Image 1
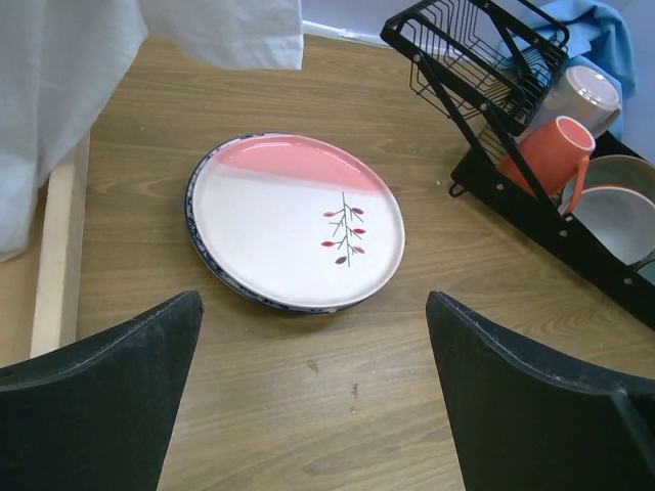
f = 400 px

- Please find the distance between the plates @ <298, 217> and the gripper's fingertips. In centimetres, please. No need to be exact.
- approx. 25 cm
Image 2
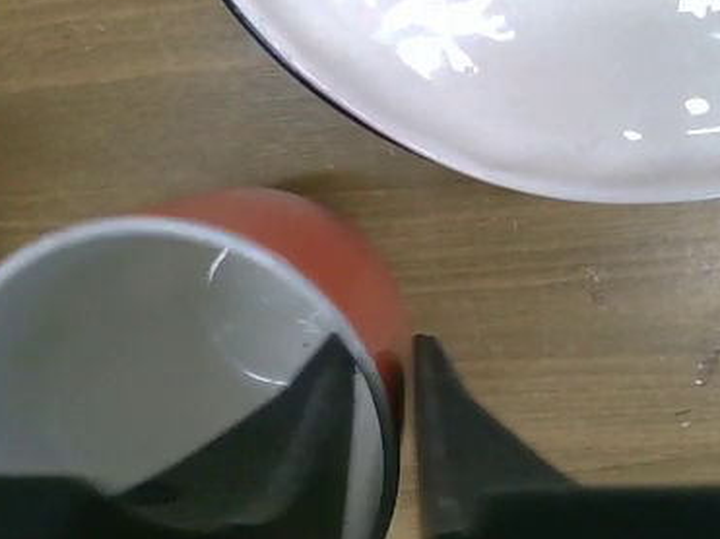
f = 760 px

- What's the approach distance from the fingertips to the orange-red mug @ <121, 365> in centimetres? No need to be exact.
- approx. 1 cm
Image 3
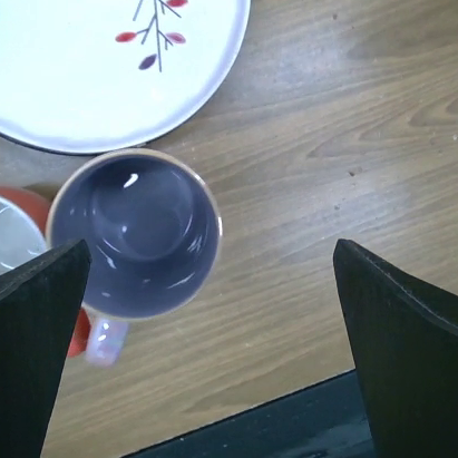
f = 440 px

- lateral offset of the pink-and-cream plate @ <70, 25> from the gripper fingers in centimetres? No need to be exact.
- left by 9 cm
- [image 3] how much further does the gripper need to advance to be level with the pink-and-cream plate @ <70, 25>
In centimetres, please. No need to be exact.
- approx. 17 cm
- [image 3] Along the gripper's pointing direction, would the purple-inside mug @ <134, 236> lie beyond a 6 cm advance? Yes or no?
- yes
